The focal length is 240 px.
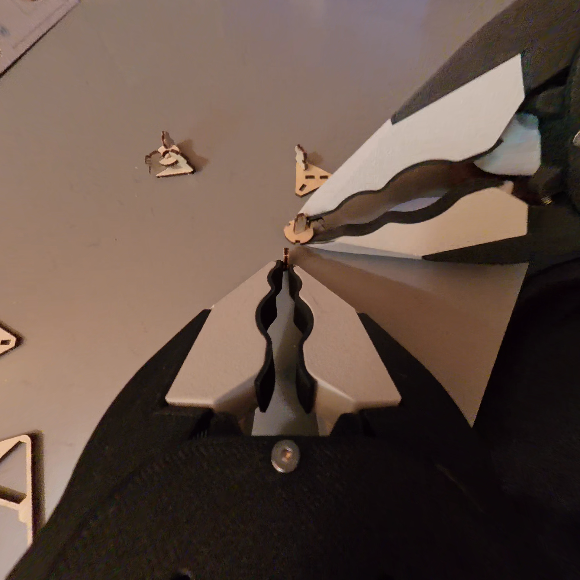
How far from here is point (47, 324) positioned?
0.155m

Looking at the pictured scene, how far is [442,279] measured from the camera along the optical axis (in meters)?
0.155

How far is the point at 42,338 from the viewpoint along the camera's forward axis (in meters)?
0.153

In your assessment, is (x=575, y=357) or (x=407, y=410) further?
(x=575, y=357)

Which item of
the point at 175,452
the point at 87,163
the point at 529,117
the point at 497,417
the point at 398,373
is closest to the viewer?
the point at 175,452

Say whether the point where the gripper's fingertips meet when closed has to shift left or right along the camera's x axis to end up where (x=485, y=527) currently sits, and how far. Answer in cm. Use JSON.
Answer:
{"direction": "right", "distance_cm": 3.3}

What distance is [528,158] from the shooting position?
105 millimetres

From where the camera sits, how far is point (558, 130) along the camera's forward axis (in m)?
0.089

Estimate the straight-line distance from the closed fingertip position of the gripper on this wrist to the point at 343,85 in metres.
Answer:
0.166

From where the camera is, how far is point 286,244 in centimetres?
16.5

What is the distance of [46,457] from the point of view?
13.5cm

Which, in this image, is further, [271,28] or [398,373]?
[271,28]

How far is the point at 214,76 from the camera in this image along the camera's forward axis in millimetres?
206

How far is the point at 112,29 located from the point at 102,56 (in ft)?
0.113

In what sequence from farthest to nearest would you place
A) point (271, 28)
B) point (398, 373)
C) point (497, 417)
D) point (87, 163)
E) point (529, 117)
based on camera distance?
point (271, 28), point (87, 163), point (497, 417), point (529, 117), point (398, 373)

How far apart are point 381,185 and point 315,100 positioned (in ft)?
0.444

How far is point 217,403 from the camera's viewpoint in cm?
6.4

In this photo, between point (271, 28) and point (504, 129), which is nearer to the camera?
point (504, 129)

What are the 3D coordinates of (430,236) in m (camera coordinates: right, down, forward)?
(0.068, -0.026, 0.118)

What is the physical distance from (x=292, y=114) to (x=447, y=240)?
156mm

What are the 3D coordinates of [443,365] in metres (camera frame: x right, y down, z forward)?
(0.090, 0.044, 0.142)

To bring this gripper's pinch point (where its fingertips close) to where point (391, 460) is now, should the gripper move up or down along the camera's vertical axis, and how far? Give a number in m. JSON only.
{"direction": "down", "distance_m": 0.049}

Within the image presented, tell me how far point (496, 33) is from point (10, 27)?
1.182 feet

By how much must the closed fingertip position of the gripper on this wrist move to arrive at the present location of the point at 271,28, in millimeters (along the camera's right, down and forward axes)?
(-16, -220, 65)

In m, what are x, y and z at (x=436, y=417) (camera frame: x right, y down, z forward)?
(0.037, 0.032, 0.061)

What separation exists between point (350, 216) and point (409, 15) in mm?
209

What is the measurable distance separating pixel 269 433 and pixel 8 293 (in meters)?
0.193
